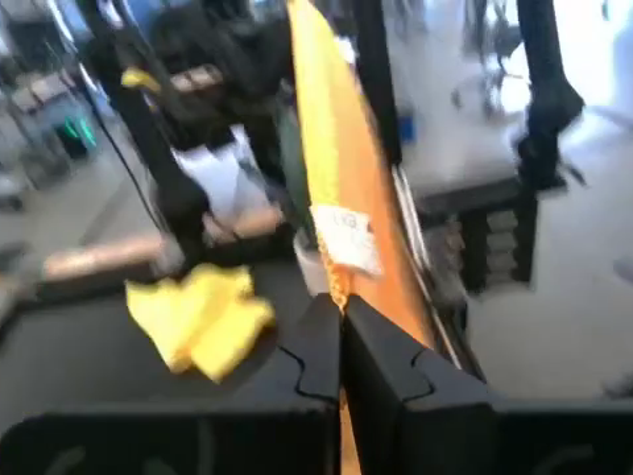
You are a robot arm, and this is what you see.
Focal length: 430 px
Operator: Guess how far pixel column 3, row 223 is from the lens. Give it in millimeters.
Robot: 3611
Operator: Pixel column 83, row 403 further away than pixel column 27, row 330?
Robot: No
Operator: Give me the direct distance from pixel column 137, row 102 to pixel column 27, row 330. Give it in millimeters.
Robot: 448
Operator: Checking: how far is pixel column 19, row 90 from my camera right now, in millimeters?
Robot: 3889
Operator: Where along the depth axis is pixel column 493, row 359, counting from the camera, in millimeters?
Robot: 1496
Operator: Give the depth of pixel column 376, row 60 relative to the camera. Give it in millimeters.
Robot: 550
